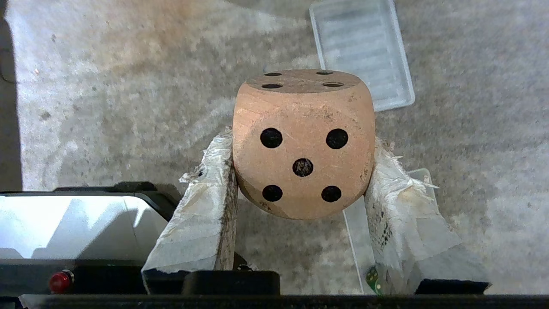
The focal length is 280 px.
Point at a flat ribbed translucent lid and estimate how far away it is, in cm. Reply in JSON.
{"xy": [362, 47], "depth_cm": 62.0}
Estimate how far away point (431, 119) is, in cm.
60.5
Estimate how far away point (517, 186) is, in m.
0.587
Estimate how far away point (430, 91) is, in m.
0.608
